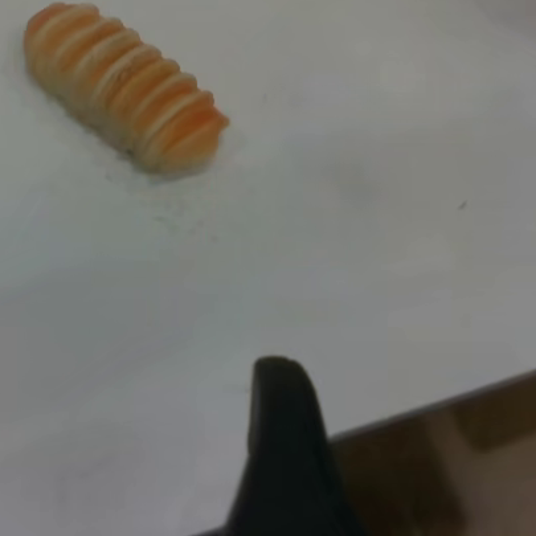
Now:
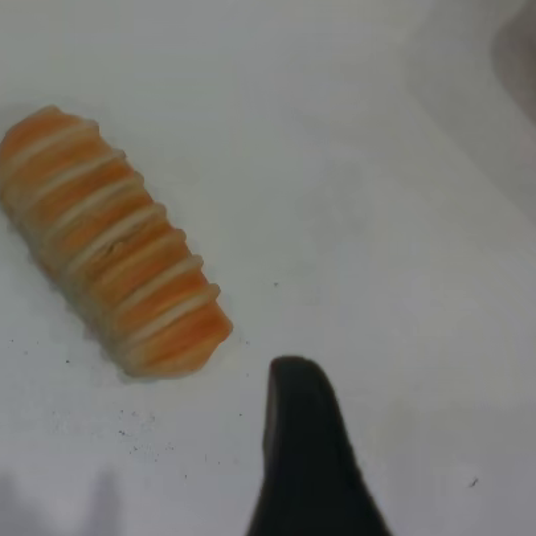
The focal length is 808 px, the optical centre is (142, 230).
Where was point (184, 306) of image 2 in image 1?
[180, 105]
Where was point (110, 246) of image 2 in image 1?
[116, 76]
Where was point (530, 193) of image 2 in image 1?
[445, 3]
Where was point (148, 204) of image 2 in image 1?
[142, 45]
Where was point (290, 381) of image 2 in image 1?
on the gripper
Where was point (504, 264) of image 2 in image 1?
[435, 53]
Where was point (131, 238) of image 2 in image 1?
[130, 68]
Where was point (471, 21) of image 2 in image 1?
out of view
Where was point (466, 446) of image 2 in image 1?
[430, 177]
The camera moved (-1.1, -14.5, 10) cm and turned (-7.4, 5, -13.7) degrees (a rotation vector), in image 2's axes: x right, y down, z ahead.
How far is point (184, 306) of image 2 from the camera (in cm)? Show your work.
In image 1: (180, 105)
Lens distortion: small
Corrected for the turn = (180, 105) rotated by (7.4, -5, 13.7) degrees = (152, 1)
Parallax in y = 1 - 306 = -305 px
Pixels from centre = 1 - 230 = -229 px
Depth = (focal length * move down - pixels from centre * move ahead) / parallax = (808 * (-14.5) - (-229) * 10) / (-305) = (-11716 - (-2290)) / (-305) = -9426 / (-305) = 30.9 cm
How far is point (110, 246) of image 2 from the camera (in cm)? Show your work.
In image 1: (116, 76)
Lens distortion: small
Corrected for the turn = (116, 76) rotated by (7.4, -5, 13.7) degrees = (95, -46)
Parallax in y = -46 - 246 = -292 px
Pixels from centre = -46 - 230 = -276 px
Depth = (focal length * move down - pixels from centre * move ahead) / parallax = (808 * (-14.5) - (-276) * 10) / (-292) = (-11716 - (-2760)) / (-292) = -8956 / (-292) = 30.7 cm
